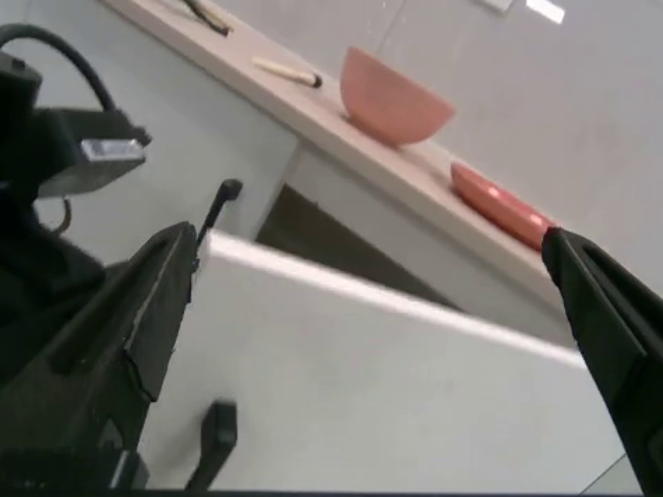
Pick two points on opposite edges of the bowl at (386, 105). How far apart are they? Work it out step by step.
True size ≈ 12.0 cm
Endpoints: (340, 78), (432, 133)
Apparent size = √((432 - 340)² + (133 - 78)²) = 107 px
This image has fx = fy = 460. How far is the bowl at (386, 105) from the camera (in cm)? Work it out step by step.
Depth = focal length · true size / apparent size = 460 · 12.0 / 107 = 51.6 cm
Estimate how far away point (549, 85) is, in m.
0.848
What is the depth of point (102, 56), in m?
0.497
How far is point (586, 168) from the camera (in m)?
0.844
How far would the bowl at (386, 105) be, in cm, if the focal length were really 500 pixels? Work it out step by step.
Depth = focal length · true size / apparent size = 500 · 12.0 / 107 = 56.1 cm
